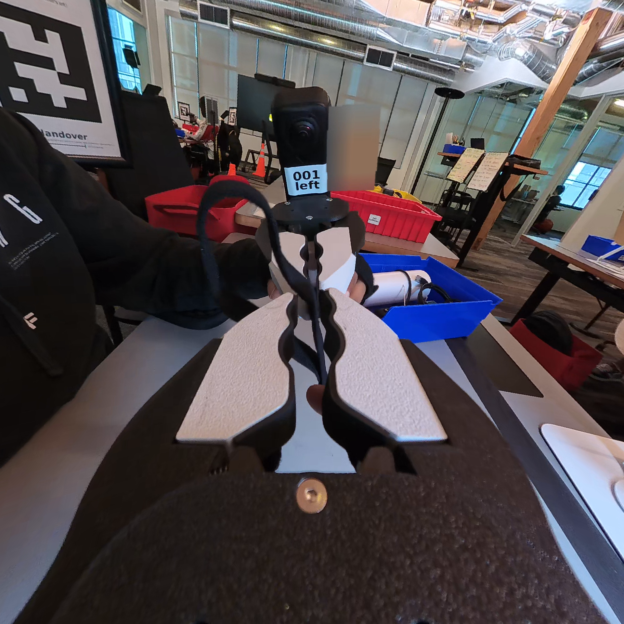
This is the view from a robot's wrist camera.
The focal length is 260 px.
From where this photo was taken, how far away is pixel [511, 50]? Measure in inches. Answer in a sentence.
In camera coordinates, pixel [511, 50] has a depth of 151 in.

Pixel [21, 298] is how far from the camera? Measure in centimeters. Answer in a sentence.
Pixel [21, 298] is at a depth of 27 cm.

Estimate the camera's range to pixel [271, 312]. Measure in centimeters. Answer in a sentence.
From where the picture was taken, pixel [271, 312] is about 11 cm away.

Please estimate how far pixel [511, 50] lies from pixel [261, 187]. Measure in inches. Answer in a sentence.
Going straight from pixel [511, 50] to pixel [261, 187] covers 166 in.

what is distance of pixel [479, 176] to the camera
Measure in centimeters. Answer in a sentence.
The distance between the lens and pixel [479, 176] is 244 cm.

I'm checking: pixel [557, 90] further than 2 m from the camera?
yes

